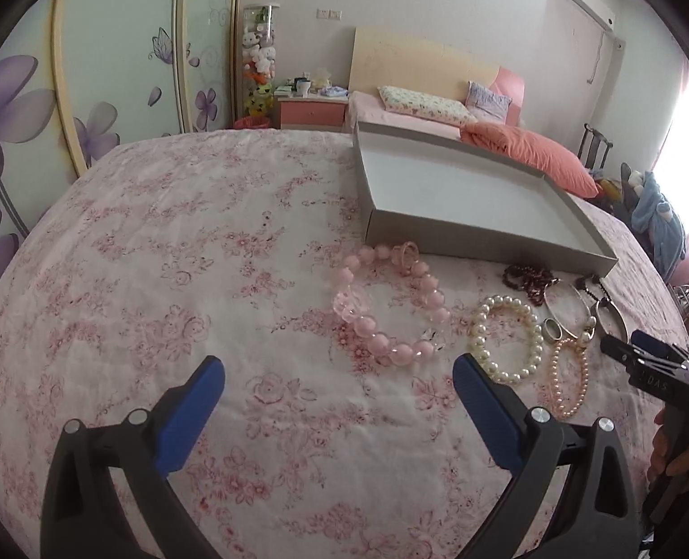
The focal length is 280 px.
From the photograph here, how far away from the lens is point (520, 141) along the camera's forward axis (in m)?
0.972

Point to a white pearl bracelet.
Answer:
[507,339]

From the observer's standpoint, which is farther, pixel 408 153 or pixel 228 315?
pixel 408 153

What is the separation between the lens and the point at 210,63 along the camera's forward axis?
3.775 ft

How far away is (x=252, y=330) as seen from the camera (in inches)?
5.88

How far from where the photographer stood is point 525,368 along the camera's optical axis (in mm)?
151

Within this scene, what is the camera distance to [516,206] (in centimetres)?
29.8

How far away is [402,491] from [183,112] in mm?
1614

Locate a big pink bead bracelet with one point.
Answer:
(388, 303)

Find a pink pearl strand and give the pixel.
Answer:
[568, 375]

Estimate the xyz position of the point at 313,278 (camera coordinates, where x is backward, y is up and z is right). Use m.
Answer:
(-0.180, 0.000, -0.020)

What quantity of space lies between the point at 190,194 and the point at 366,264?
0.599ft

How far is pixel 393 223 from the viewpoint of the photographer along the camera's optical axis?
18.6 centimetres

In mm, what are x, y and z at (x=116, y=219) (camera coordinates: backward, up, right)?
(-197, 60, -224)

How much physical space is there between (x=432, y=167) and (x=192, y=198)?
28.3 cm

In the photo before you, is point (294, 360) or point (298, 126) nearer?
point (294, 360)

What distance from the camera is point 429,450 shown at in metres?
0.116

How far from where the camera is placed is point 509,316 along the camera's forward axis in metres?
0.181

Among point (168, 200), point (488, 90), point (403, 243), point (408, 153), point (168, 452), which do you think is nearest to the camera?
point (168, 452)

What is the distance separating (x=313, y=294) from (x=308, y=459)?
0.098 meters
